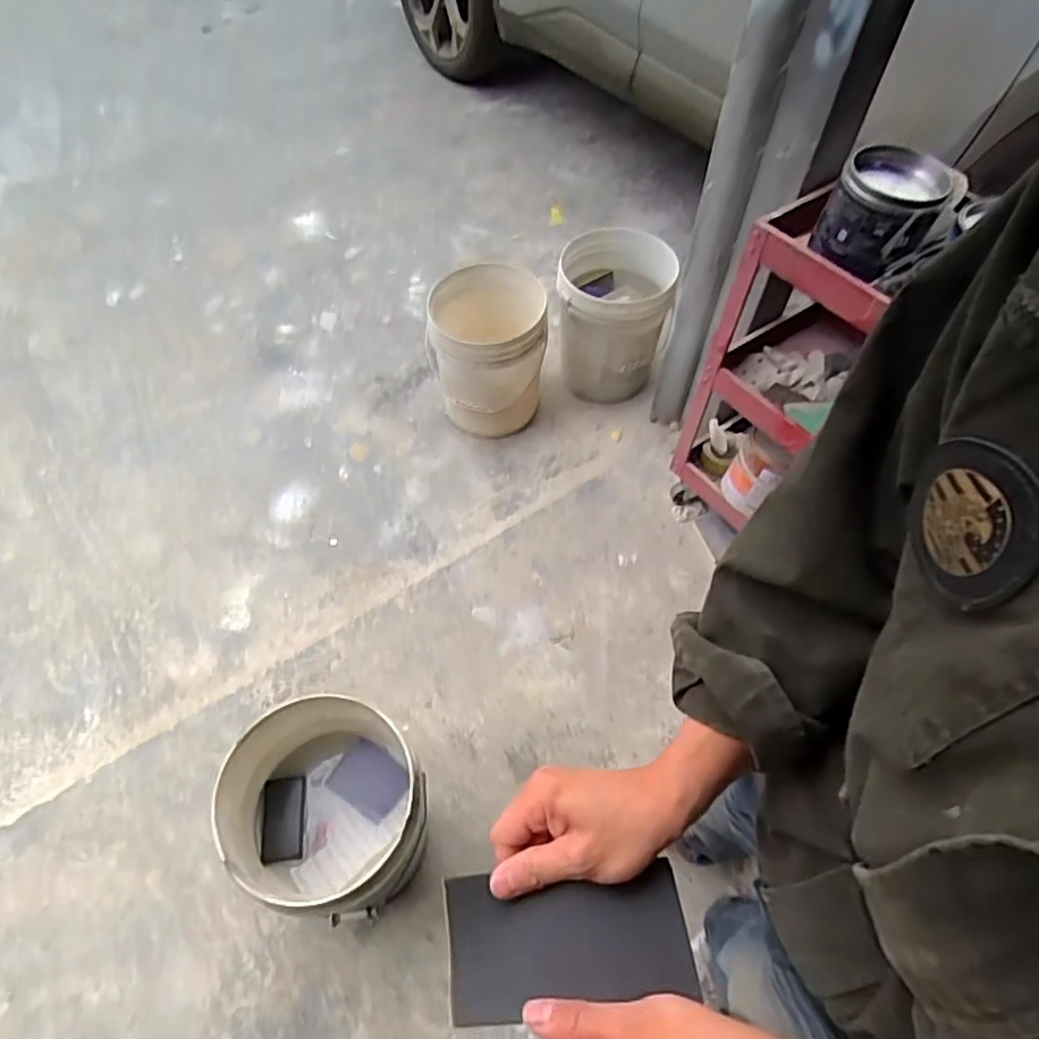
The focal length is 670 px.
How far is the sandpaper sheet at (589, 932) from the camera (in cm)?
39.2
